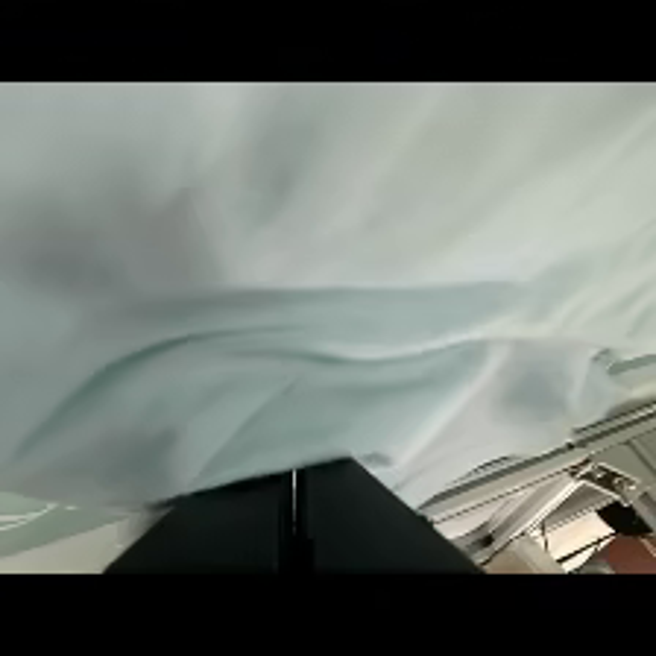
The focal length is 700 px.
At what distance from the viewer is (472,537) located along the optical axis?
1.507 feet

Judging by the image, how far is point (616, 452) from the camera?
0.395m

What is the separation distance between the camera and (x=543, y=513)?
0.447 m

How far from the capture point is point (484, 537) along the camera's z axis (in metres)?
0.473

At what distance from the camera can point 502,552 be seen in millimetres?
483

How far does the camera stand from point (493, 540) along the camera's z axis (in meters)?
0.477

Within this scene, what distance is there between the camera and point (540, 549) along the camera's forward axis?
0.486 metres
